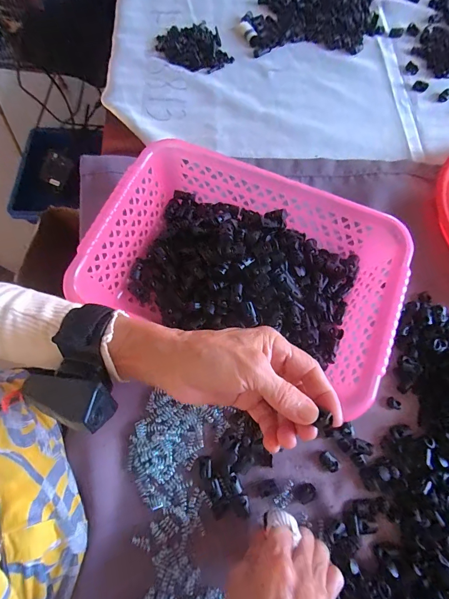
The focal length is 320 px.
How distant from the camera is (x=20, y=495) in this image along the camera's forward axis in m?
0.270

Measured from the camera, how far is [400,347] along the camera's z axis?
1.189 feet

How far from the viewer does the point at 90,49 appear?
2.337ft

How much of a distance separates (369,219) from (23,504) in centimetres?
42.1

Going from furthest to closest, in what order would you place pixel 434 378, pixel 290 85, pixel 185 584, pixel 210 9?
pixel 210 9 → pixel 290 85 → pixel 434 378 → pixel 185 584

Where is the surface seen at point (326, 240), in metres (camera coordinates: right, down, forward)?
(0.123, -0.071, 0.387)

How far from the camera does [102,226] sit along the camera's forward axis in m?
0.326

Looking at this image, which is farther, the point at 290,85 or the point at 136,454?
the point at 290,85

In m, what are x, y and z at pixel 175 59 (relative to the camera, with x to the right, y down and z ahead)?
(-0.076, -0.377, 0.502)

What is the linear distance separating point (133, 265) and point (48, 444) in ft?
0.669

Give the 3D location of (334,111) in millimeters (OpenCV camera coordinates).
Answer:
(164, -278, 474)

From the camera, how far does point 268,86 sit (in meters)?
0.493

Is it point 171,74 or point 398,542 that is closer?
point 398,542

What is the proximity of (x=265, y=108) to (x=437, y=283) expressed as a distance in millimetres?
341

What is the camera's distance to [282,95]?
1.585 ft

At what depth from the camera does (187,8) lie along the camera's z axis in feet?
1.759

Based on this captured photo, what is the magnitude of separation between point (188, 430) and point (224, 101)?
46.3 centimetres

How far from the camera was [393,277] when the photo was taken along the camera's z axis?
32.2 centimetres

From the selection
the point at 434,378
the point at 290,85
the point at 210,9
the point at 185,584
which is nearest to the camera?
the point at 185,584

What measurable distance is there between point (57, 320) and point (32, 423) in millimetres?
127

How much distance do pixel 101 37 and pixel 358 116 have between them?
1.981ft

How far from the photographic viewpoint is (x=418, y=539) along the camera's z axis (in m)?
0.300
